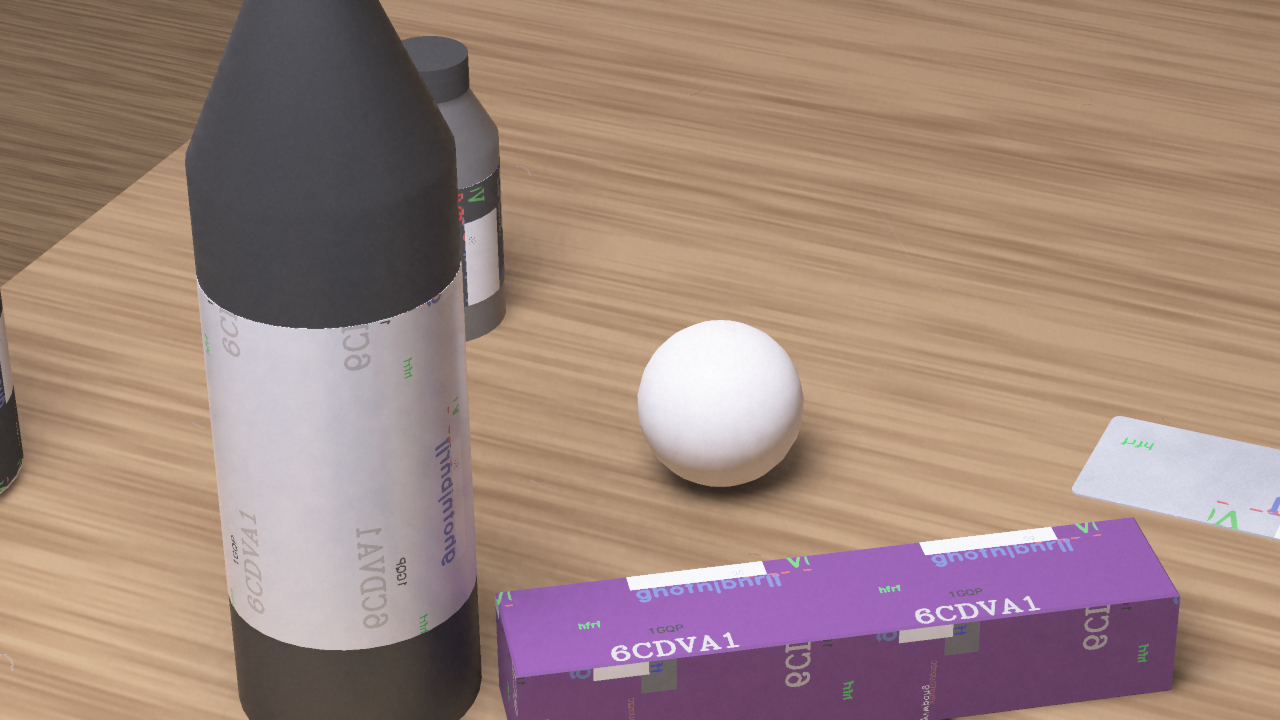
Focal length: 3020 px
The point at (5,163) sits 263 centimetres from the camera.
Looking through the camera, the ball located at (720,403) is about 100 centimetres away.
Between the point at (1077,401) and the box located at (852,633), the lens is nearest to the box located at (852,633).
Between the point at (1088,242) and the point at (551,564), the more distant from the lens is the point at (1088,242).
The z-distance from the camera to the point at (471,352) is 112 centimetres.
